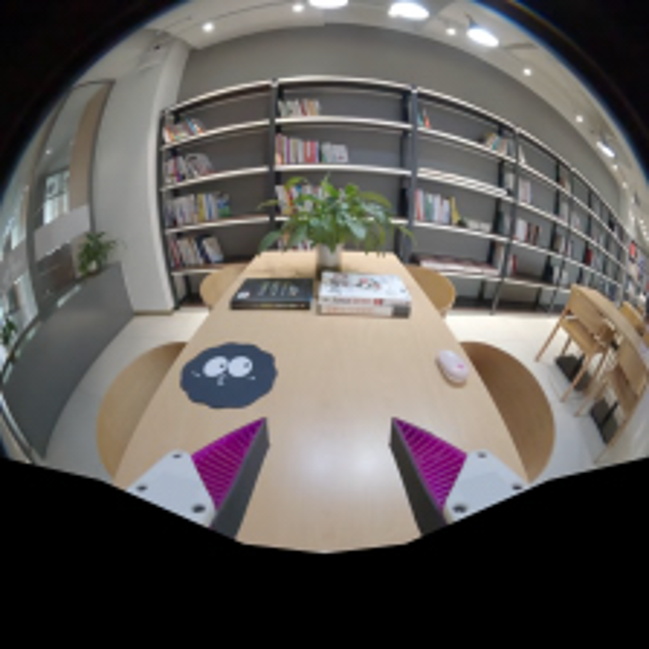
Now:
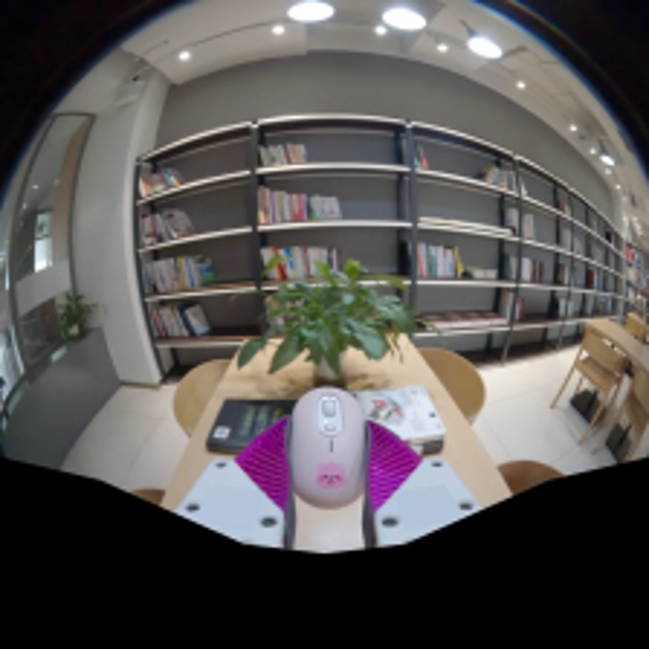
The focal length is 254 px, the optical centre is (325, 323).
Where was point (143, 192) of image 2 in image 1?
[167, 139]
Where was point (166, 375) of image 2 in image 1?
[179, 302]
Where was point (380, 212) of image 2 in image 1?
[384, 161]
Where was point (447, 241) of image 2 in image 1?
[445, 192]
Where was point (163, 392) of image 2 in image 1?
[175, 318]
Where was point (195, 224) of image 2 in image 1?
[215, 165]
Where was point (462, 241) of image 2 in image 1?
[459, 194]
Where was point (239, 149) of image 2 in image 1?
[259, 102]
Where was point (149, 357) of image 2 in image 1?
[164, 285]
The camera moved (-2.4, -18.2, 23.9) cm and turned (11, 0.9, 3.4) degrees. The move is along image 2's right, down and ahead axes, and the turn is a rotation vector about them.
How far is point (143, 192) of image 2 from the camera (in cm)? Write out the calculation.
Same point in image 1: (167, 139)
Lens distortion: too large to triangulate
Estimated depth: about 148.8 cm
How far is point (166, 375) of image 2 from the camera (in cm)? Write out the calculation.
Same point in image 1: (179, 302)
Lens distortion: too large to triangulate
Estimated depth: about 211.9 cm
